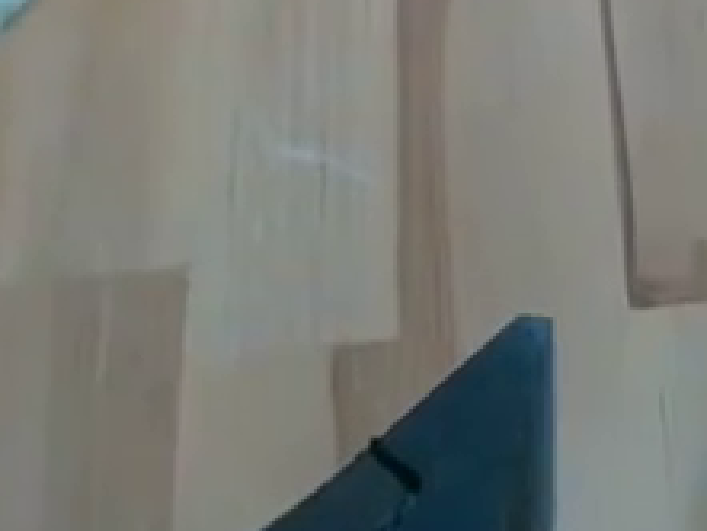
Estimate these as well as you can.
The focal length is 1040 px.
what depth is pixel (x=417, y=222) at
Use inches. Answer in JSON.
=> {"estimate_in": 8.1}
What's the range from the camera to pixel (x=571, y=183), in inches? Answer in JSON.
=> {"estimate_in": 7.7}
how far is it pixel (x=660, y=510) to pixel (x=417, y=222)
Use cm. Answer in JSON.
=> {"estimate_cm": 7.1}
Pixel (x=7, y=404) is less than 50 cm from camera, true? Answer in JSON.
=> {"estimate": true}
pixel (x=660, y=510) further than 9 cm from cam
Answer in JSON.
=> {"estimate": true}
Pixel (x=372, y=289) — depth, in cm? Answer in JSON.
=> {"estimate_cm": 20.4}
